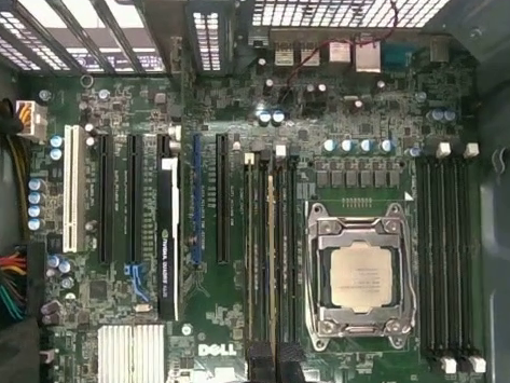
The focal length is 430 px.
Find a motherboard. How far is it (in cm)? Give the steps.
Location: (218, 217)
Endpoints: (49, 251), (478, 231)
Size in the image = √((478 - 49)² + (251 - 231)²) = 429 px
Real size ≈ 30.3 cm
Depth = focal length × real size / size in the image = 430 × 30.3 / 429 = 30.4 cm
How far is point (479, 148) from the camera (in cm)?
31.0
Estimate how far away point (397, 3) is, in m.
0.242
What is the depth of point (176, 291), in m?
0.229
